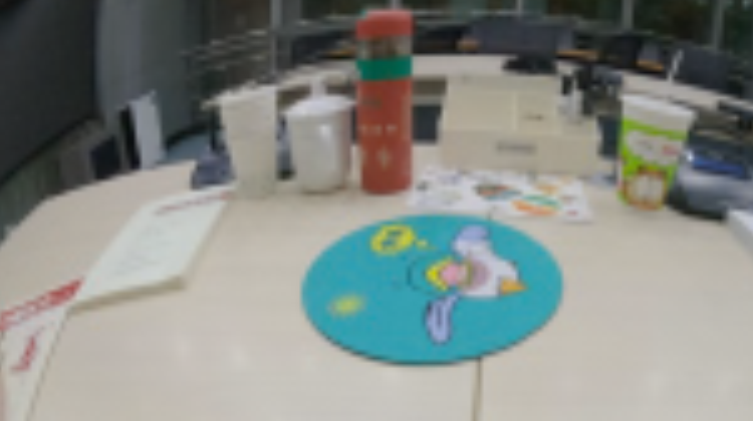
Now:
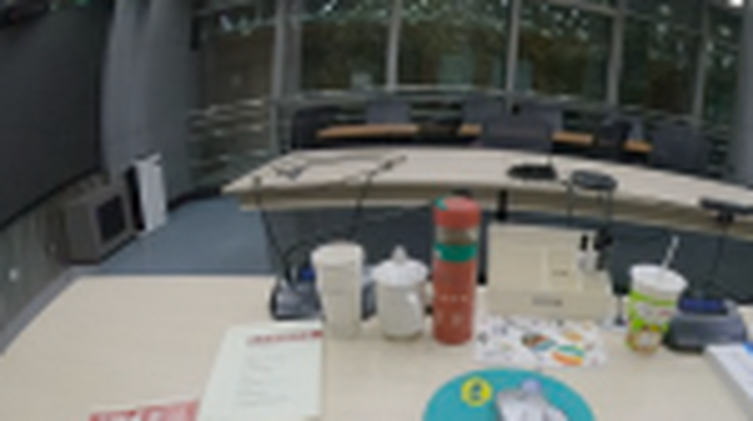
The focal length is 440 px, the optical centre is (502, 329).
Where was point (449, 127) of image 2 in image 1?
[449, 41]
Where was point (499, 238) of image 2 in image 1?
[460, 83]
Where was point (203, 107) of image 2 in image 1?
[202, 44]
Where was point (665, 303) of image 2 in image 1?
[670, 135]
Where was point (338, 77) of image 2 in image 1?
[340, 5]
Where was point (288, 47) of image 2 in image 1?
out of view
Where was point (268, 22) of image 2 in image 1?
out of view
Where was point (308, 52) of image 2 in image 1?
out of view
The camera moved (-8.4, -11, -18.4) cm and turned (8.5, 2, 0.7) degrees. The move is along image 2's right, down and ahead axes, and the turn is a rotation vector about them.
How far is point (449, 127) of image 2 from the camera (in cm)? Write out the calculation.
Match in image 1: (449, 41)
Lens distortion: too large to triangulate
Depth ≈ 274.1 cm
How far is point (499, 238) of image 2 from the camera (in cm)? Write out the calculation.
Match in image 1: (460, 83)
Lens distortion: too large to triangulate
Depth ≈ 83.7 cm
